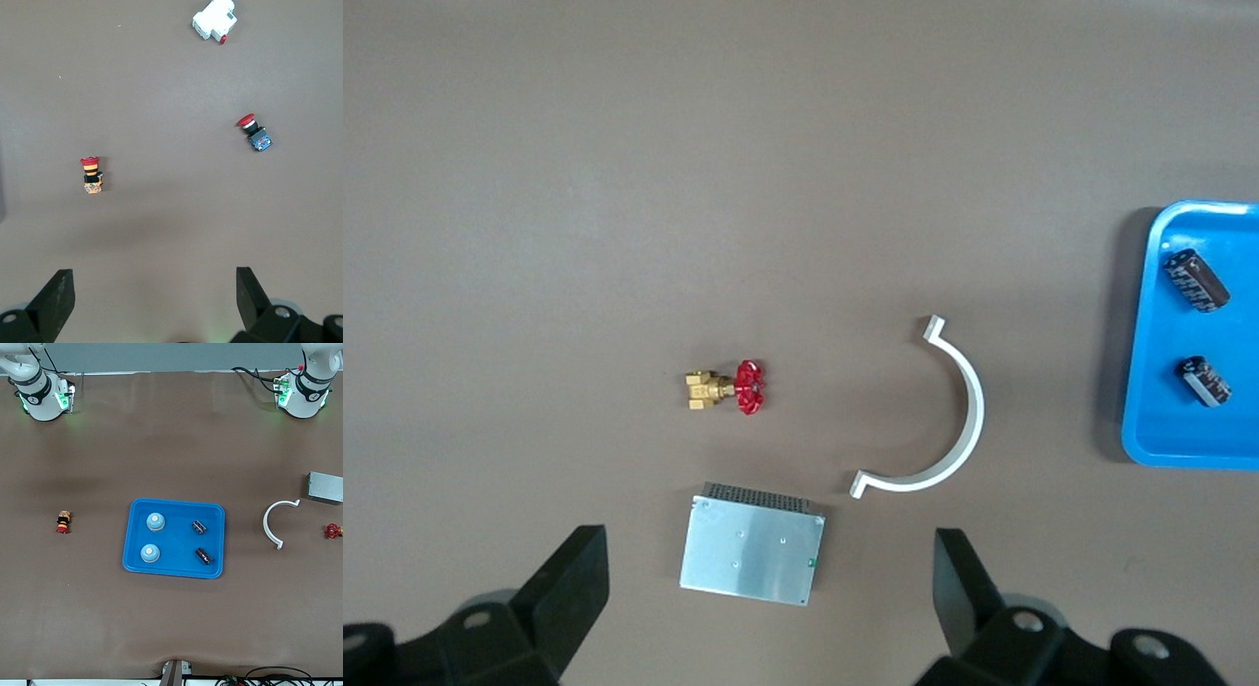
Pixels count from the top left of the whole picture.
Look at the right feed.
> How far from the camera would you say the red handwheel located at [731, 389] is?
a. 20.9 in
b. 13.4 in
a
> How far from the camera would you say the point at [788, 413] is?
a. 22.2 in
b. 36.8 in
a
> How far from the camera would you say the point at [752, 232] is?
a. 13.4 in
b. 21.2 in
b
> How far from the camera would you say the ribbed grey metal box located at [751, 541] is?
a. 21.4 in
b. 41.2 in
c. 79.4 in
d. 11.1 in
a
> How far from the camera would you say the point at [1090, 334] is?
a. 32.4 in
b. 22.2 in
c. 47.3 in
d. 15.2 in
b
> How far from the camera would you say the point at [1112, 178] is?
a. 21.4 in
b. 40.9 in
a
